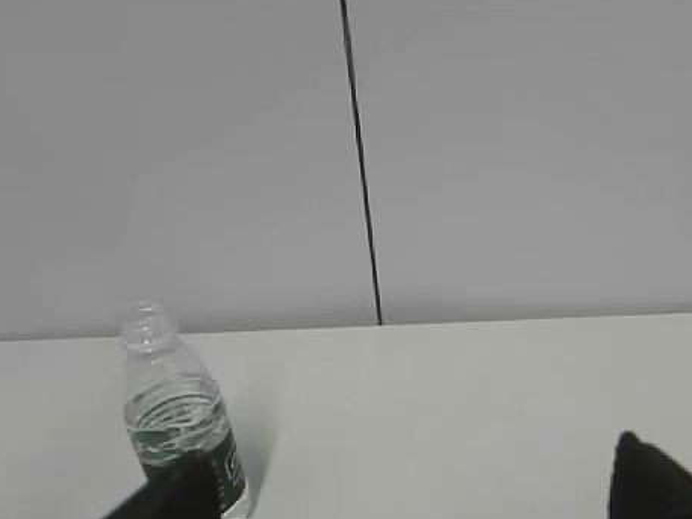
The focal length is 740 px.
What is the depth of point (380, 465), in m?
0.578
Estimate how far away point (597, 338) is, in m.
0.694
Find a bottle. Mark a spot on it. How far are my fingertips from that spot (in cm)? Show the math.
Where the fingertips would meet: at (414, 484), depth ≈ 12.1 cm
Bottle: at (176, 422), depth ≈ 45.6 cm
Forward = object depth - fingertip depth = 45.6 - 12.1 = 33.5 cm
Right of the fingertips ≈ -14.9 cm
Down from the fingertips ≈ 3.2 cm
Total distance = √(forward² + right² + down²) = √(33.5² + (-14.9)² + 3.2²) = 36.8 cm
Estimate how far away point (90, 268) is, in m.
0.732
